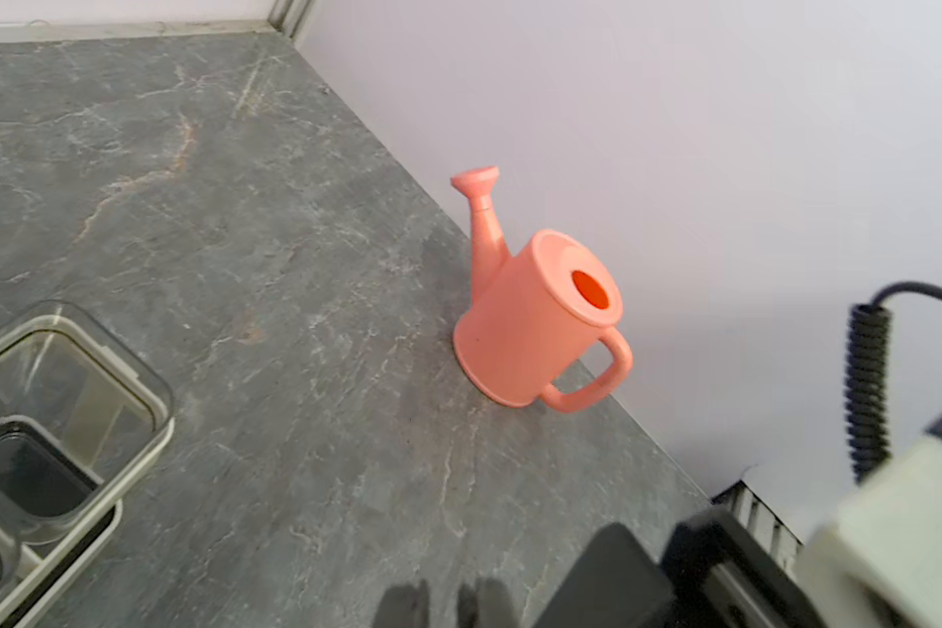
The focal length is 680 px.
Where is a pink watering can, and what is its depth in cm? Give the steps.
Position in the image: (548, 307)
Endpoints: (473, 290), (617, 288)
Size in pixels = sqrt((617 - 473)^2 + (290 - 288)^2) = 144 px
Physical size: about 12.0 cm
Distance = focal length * physical size / size in pixels = 680 * 12.0 / 144 = 56.7 cm
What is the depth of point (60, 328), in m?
0.30
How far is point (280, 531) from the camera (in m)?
0.41
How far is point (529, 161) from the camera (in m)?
0.74
